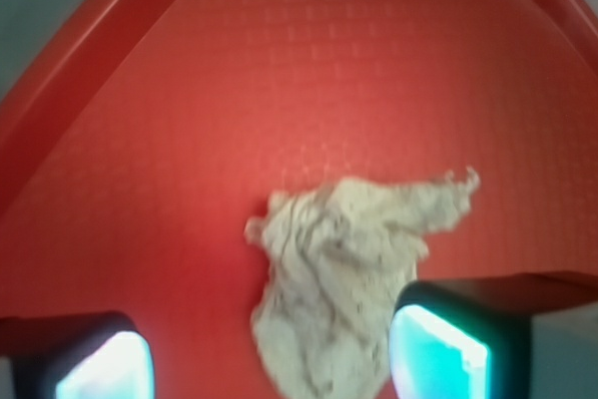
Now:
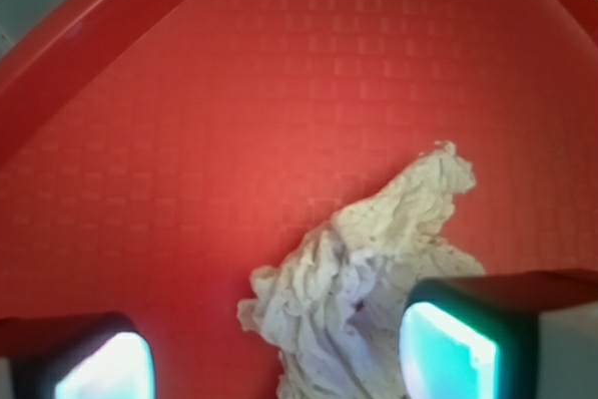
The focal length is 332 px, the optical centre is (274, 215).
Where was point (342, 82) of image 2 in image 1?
[318, 66]
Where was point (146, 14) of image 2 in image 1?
[143, 20]
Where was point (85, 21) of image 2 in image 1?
[93, 34]
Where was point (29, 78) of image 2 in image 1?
[51, 91]
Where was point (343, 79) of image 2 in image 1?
[319, 63]
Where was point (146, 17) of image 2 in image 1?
[143, 22]
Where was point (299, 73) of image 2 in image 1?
[282, 62]
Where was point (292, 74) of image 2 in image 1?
[277, 63]
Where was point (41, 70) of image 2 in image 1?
[60, 83]
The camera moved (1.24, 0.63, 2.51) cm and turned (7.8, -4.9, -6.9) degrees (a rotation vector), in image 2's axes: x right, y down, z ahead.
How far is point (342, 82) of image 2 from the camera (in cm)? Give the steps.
In image 1: (318, 66)
Lens distortion: small
Without the rotation = (318, 66) rotated by (-7.8, 4.9, 6.9) degrees = (359, 123)
Parallax in y = 123 - 82 = 41 px
Pixels from centre = 123 - 215 = -92 px
Depth = (focal length · move down - pixels from centre · move ahead) / parallax = (332 · 0.63 - (-92) · 2.51) / 41 = (209.16 - (-230.92)) / 41 = 440.08 / 41 = 10.7 cm
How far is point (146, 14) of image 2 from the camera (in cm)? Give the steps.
In image 1: (143, 20)
Lens distortion: too large to triangulate
Estimated depth ≈ 10.5 cm
